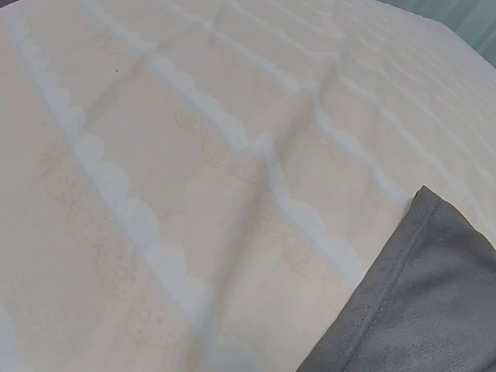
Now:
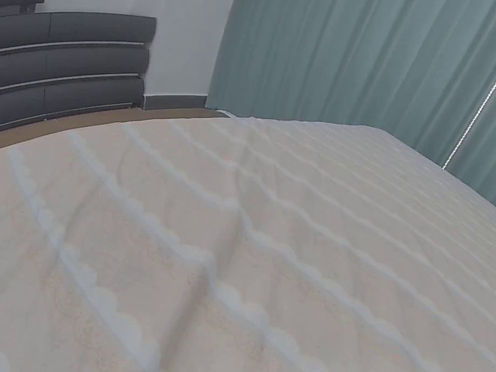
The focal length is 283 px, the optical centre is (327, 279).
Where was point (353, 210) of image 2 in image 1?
[426, 70]
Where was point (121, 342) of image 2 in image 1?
[282, 85]
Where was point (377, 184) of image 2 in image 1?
[443, 62]
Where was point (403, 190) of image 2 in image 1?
[464, 74]
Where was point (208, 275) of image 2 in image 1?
[333, 68]
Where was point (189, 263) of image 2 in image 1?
[318, 59]
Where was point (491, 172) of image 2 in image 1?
out of view
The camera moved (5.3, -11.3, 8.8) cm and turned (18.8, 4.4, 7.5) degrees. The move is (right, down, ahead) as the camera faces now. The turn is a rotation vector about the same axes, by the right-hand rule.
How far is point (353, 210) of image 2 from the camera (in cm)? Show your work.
Same point in image 1: (426, 70)
Lens distortion: too large to triangulate
Estimated depth ≈ 38.7 cm
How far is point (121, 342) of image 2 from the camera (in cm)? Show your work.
Same point in image 1: (282, 85)
Lens distortion: too large to triangulate
Estimated depth ≈ 14.1 cm
